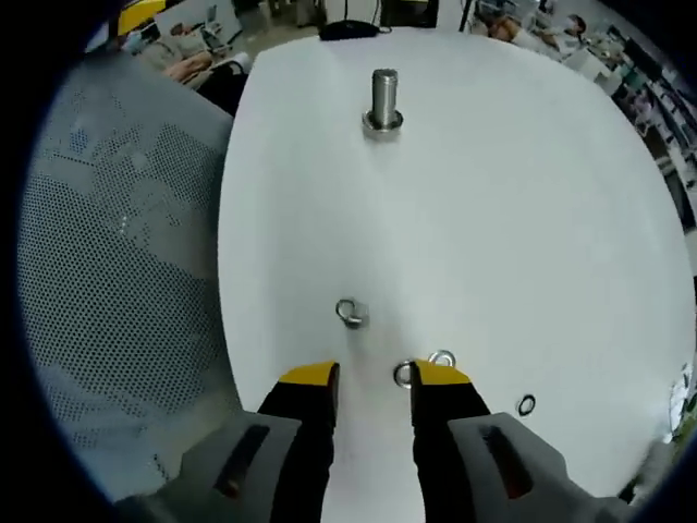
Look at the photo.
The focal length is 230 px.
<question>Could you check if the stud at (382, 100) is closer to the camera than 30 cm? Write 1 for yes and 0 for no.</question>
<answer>1</answer>
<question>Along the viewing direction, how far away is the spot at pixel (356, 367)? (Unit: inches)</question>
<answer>5.7 in from the camera.</answer>
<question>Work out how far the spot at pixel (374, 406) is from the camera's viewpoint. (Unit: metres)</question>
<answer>I'd say 0.136 m.</answer>
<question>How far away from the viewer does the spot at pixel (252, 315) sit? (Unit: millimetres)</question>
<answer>Roughly 156 mm.</answer>
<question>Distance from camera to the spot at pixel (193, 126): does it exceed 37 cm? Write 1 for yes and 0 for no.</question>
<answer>0</answer>
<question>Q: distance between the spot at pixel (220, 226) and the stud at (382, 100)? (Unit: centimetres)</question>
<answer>Somewhere around 17.8 cm.</answer>
